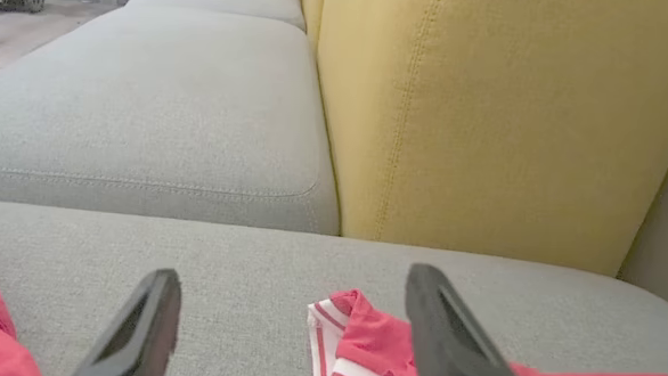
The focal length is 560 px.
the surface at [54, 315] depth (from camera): 32 centimeters
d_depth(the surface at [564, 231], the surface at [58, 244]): 21 centimeters
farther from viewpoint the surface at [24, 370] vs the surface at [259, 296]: The surface at [259, 296]
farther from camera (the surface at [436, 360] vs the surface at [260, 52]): The surface at [260, 52]
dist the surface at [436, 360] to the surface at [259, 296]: 30 centimeters
